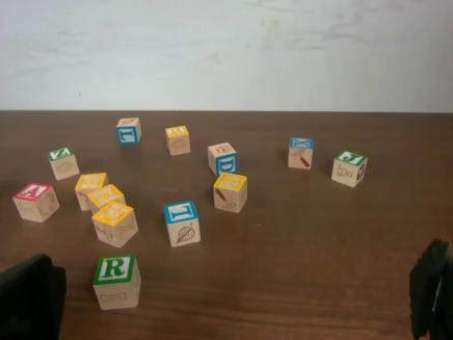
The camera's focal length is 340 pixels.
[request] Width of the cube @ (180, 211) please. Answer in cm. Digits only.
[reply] 2.9
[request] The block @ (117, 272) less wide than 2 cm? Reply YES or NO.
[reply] NO.
